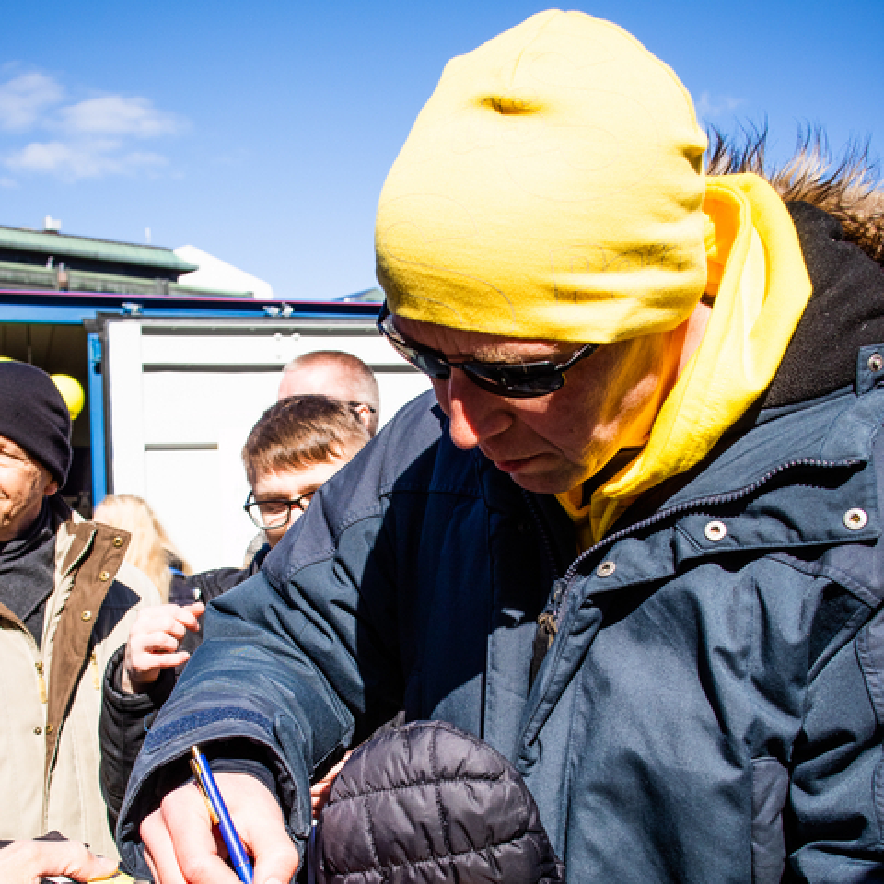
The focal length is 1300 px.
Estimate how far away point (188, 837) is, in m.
0.93
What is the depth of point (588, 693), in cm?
89.9
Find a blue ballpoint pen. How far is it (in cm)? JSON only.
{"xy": [227, 829], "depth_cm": 90.8}
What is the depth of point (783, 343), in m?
0.86
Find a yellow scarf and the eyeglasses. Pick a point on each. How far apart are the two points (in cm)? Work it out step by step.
Yellow scarf: pixel (726, 347), depth: about 86.6 cm
Eyeglasses: pixel (483, 371), depth: about 87.8 cm
Offset in the image plane: about 16.2 cm
Depth offset = 87.8 - 86.6 = 1.2 cm
Straight-line distance = sqrt(offset in the image plane^2 + depth offset^2) = sqrt(16.2^2 + 1.2^2) = 16.2 cm
